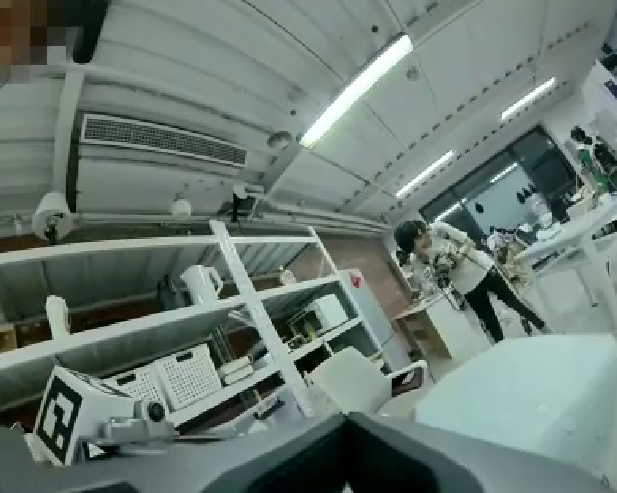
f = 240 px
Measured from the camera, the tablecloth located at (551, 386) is 0.28 m away.
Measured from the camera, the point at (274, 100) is 2.02 m away.
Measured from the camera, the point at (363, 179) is 3.90 m away.
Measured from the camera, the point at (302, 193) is 3.49 m away.
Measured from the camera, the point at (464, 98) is 2.91 m away.
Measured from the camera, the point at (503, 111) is 2.92 m away.
